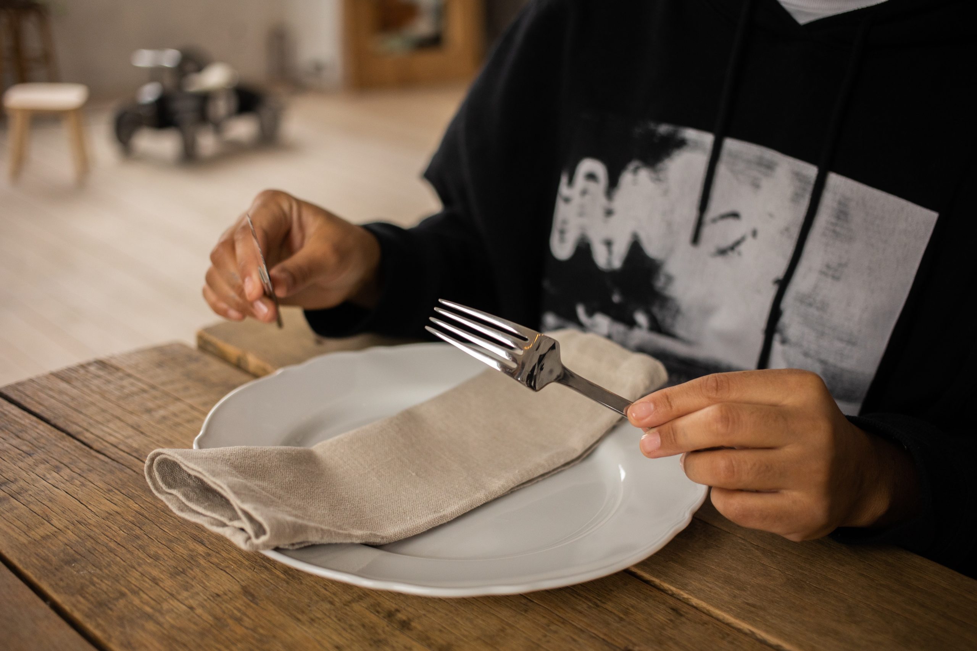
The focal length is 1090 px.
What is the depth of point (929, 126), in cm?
65.9
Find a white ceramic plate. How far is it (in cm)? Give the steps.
Location: (487, 535)
Edges: (217, 406), (658, 547)
Apparent size = √((658 − 217)² + (547 − 406)²) = 463 px
Actual size ≈ 23.1 cm
Depth = focal length × actual size ÷ apparent size = 1090 × 23.1 ÷ 463 = 54.4 cm
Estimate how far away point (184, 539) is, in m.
0.527
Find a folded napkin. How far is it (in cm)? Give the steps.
Location: (403, 459)
Edges: (177, 513), (661, 381)
Apparent size = √((661 − 177)² + (513 − 381)²) = 502 px
Actual size ≈ 25.3 cm
Depth = focal length × actual size ÷ apparent size = 1090 × 25.3 ÷ 502 = 54.9 cm
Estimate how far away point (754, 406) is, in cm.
49.5
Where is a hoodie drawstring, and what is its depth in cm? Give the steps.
Location: (815, 190)
Edges: (759, 366), (868, 23)
Apparent size = √((868 − 759)² + (366 − 23)²) = 360 px
Actual size ≈ 22.8 cm
Depth = focal length × actual size ÷ apparent size = 1090 × 22.8 ÷ 360 = 69.0 cm
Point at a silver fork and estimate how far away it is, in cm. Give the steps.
Location: (516, 351)
Edges: (434, 311), (627, 406)
Apparent size = √((627 − 434)² + (406 − 311)²) = 215 px
Actual size ≈ 11.1 cm
Depth = focal length × actual size ÷ apparent size = 1090 × 11.1 ÷ 215 = 56.3 cm
